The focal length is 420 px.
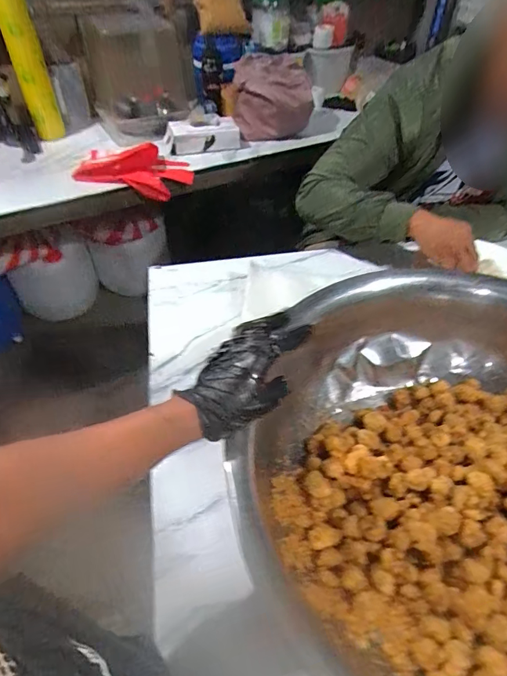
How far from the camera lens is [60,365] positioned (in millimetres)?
2037

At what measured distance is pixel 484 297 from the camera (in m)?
0.602

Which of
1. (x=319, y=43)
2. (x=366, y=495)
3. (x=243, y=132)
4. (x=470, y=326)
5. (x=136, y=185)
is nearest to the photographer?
(x=366, y=495)

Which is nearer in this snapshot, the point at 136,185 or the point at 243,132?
the point at 136,185

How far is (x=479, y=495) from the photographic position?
0.498 metres

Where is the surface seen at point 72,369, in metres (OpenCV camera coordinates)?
(-0.898, 0.157, 2.064)

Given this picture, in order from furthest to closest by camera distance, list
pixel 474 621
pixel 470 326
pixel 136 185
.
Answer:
pixel 136 185 > pixel 470 326 > pixel 474 621

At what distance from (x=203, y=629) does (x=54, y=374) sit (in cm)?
185.7

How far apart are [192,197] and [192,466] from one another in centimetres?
122.1

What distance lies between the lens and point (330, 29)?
68.47 inches

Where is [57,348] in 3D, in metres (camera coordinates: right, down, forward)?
(-0.945, 0.052, 2.006)

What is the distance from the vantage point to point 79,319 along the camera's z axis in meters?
1.961

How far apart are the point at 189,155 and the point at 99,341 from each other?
1032mm

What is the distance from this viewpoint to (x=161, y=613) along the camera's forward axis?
1.523ft

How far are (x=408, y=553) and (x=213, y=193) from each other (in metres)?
1.365

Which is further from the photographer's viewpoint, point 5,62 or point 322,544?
point 5,62

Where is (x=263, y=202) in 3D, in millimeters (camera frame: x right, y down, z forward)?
(41, -547, 1684)

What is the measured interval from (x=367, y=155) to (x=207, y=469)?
0.703 m

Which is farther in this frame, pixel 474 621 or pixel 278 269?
pixel 278 269

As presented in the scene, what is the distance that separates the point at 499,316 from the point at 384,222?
0.297m

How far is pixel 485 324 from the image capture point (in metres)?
0.618

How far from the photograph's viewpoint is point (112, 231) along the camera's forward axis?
164.9cm

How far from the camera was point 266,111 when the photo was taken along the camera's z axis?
1.388m
